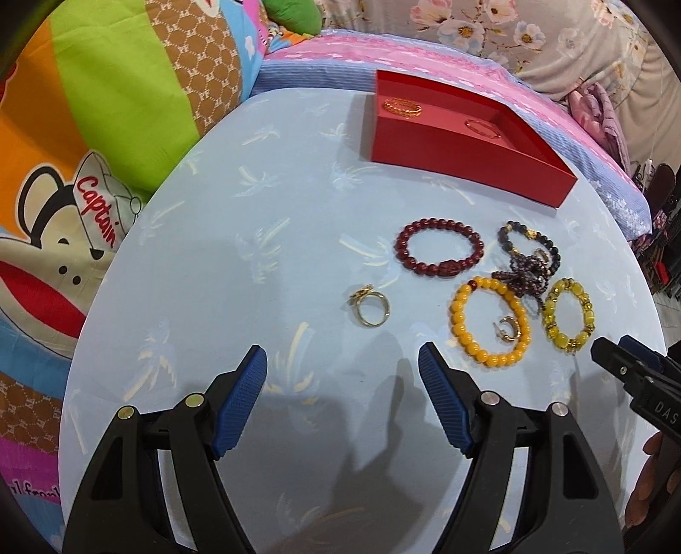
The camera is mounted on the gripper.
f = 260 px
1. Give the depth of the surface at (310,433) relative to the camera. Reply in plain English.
It's roughly 0.110 metres from the lens.
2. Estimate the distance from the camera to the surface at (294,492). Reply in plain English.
0.092 metres, roughly.
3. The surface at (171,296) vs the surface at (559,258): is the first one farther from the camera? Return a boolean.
False
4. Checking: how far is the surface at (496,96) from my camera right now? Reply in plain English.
It's roughly 0.394 metres from the lens.
